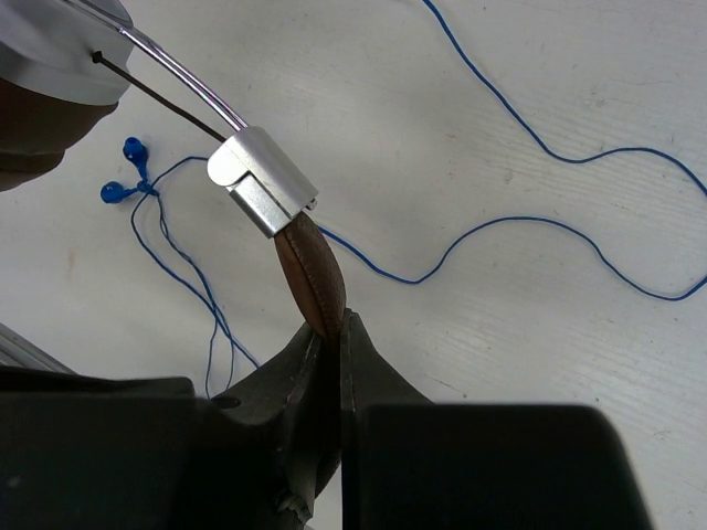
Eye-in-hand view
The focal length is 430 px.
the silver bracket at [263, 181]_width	2 cm
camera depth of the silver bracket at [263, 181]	11 cm
